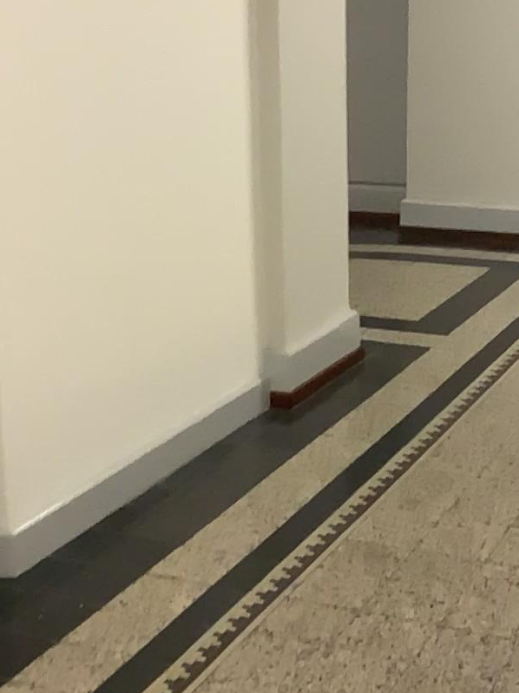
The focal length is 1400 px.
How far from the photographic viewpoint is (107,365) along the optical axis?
13.5 ft

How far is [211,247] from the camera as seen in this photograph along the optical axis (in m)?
4.72

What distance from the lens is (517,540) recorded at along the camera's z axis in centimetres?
383

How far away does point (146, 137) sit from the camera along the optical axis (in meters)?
4.21

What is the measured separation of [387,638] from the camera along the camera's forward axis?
3315 millimetres

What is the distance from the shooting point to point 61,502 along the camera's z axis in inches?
156

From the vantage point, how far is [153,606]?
11.4 feet

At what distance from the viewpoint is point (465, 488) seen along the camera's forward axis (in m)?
4.21
